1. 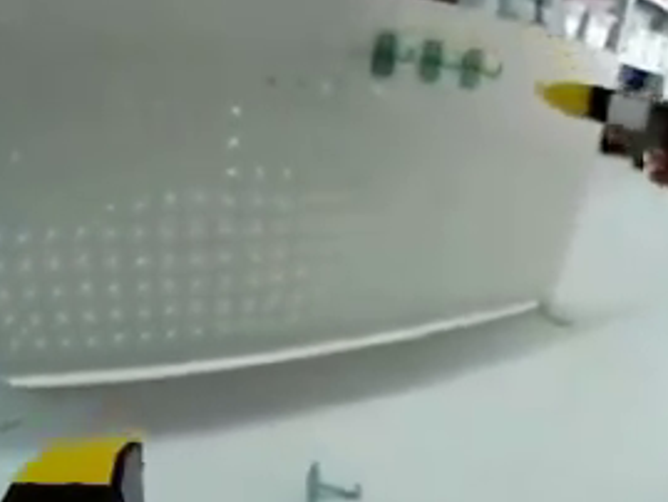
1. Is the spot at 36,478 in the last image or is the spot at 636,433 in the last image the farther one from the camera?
The spot at 636,433 in the last image
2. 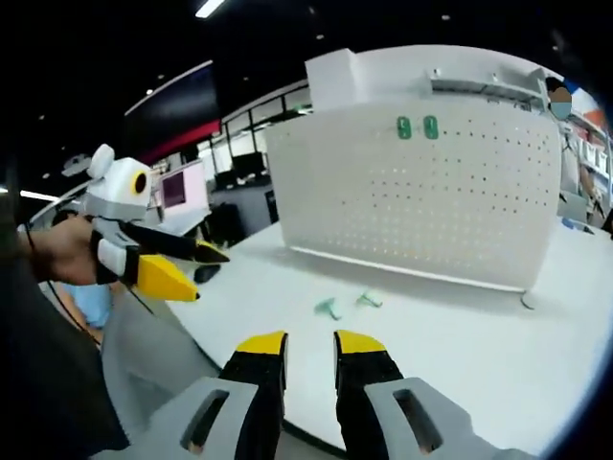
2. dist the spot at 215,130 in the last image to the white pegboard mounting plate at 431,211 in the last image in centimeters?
Approximately 73.5 cm
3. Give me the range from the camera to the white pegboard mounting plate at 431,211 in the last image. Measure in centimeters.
Approximately 34.5 cm
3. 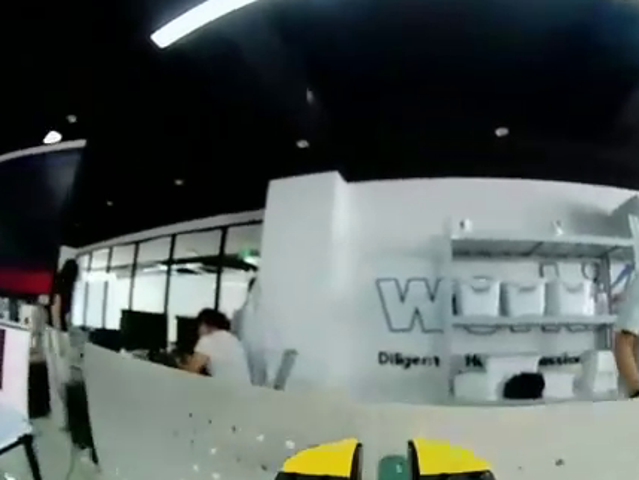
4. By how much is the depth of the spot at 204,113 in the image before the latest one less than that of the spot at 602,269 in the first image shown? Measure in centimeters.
27.4 cm
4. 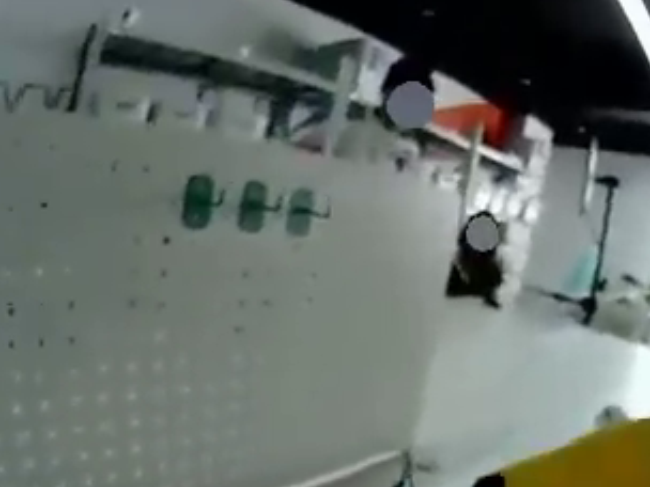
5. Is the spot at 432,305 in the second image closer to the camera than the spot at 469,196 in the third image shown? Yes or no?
Yes
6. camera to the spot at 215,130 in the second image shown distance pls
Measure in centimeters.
Approximately 61.8 cm
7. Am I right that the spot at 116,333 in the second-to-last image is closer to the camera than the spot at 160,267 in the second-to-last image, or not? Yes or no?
Yes
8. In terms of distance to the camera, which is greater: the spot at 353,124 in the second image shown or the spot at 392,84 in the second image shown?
The spot at 392,84 in the second image shown
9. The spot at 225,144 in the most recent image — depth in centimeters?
Approximately 37.1 cm
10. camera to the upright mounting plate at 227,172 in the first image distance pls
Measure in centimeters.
Approximately 43.6 cm
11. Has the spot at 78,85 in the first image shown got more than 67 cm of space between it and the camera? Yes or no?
No
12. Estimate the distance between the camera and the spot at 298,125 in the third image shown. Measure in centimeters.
Approximately 247.4 cm
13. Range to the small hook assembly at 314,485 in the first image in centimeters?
Approximately 39.1 cm
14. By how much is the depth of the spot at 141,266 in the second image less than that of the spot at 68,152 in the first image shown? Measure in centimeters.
27.4 cm
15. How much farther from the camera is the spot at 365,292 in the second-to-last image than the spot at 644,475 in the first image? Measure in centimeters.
233.6 cm
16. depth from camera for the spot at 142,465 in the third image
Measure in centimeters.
Approximately 24.7 cm
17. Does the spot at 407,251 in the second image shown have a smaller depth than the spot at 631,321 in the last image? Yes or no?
Yes
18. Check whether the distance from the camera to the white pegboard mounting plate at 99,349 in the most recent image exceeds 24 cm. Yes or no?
Yes
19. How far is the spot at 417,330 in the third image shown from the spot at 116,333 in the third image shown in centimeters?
Approximately 272.7 cm
